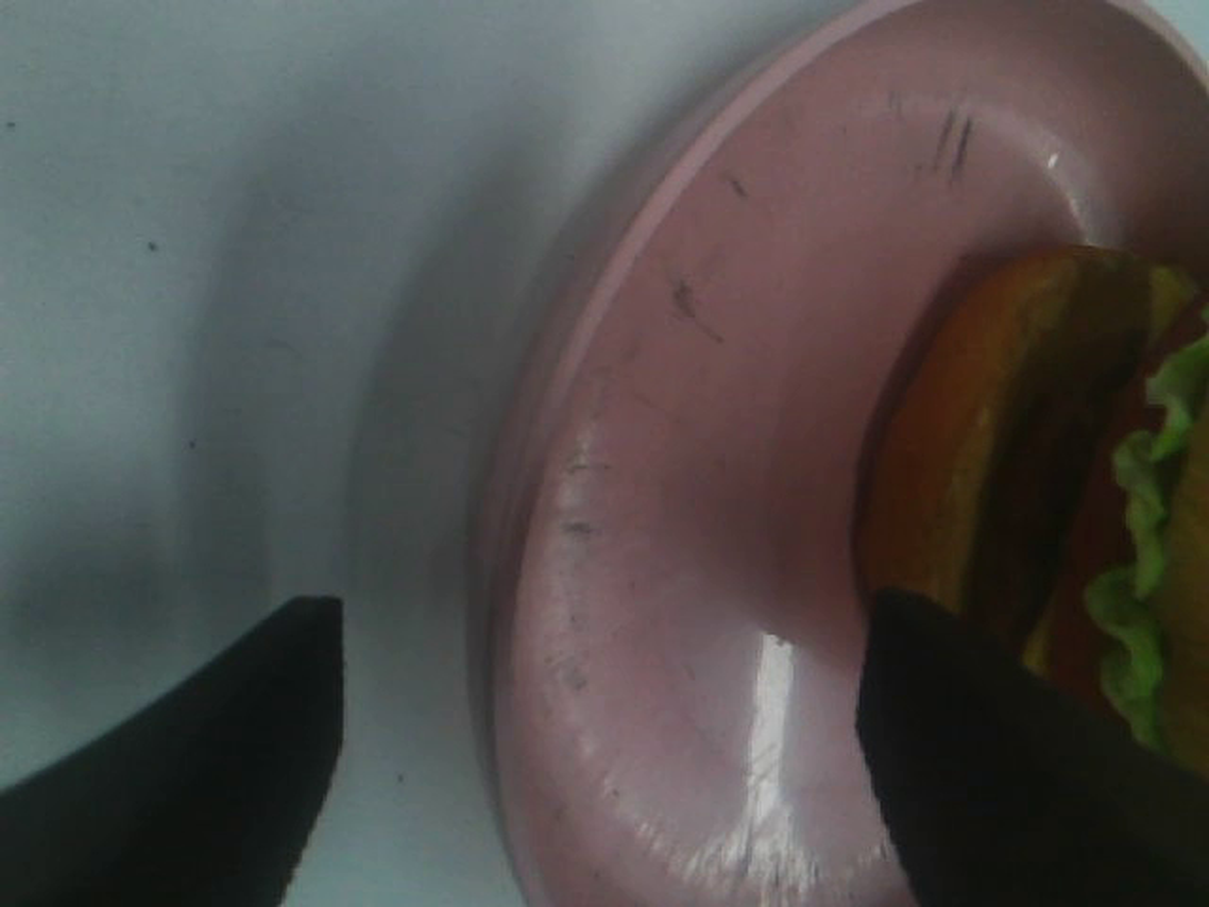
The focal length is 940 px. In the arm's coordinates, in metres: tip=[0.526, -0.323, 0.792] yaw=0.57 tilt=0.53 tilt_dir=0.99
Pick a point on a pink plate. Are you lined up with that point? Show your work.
Pink plate: at (699, 626)
Where the gripper would land: (536, 611)
Offset right in the picture ≈ 0.029 m
Offset up in the picture ≈ -0.008 m
Picture right, in the arm's axes = (cos(yaw), sin(yaw)) = (cos(0.57), sin(0.57)) = (0.842, 0.540)
Picture up, in the arm's axes = (-sin(yaw), cos(yaw)) = (-0.540, 0.842)
Move = offset right × picture right + offset up × picture up = 0.029 × (0.842, 0.540) + (-0.008) × (-0.540, 0.842) = (0.029, 0.009) m
New position = tip + move = (0.526, -0.323) + (0.029, 0.009) = (0.555, -0.314) m
Length of the move = √(0.029² + 0.009²) = 0.030 m
Lined up (within 0.02 m)? 0.030 ≥ 0.02, so no
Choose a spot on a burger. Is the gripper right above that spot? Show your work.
Burger: at (1030, 475)
Where the gripper would land: (536, 611)
Offset right in the picture ≈ 0.086 m
Offset up in the picture ≈ 0.015 m
Picture right, in the arm's axes = (cos(yaw), sin(yaw)) = (cos(0.57), sin(0.57)) = (0.842, 0.540)
Picture up, in the arm's axes = (-sin(yaw), cos(yaw)) = (-0.540, 0.842)
Move = offset right × picture right + offset up × picture up = 0.086 × (0.842, 0.540) + 0.015 × (-0.540, 0.842) = (0.064, 0.059) m
New position = tip + move = (0.526, -0.323) + (0.064, 0.059) = (0.590, -0.264) m
Length of the move = √(0.064² + 0.059²) = 0.087 m
Lined up (within 0.02 m)? 0.087 ≥ 0.02, so no
